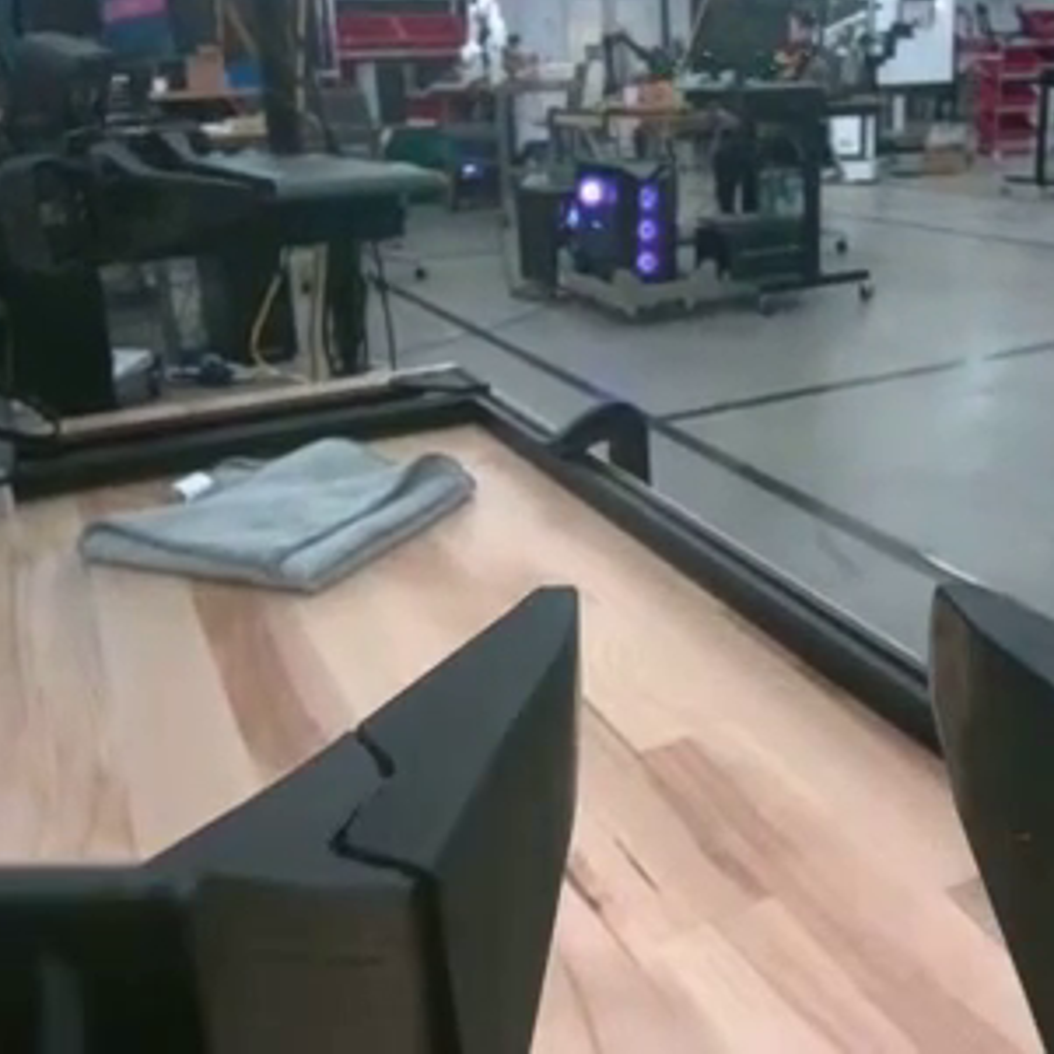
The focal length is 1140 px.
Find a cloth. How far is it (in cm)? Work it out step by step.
Position in the image: (299, 516)
Edge pixels: (106, 563), (472, 482)
Apparent size = sqrt((472 - 106)^2 + (563 - 482)^2) = 375 px
True size: about 20.3 cm
Depth = focal length * true size / apparent size = 1140 * 20.3 / 375 = 61.7 cm
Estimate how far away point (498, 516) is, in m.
0.67
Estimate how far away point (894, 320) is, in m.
4.68
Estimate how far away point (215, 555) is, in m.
0.59
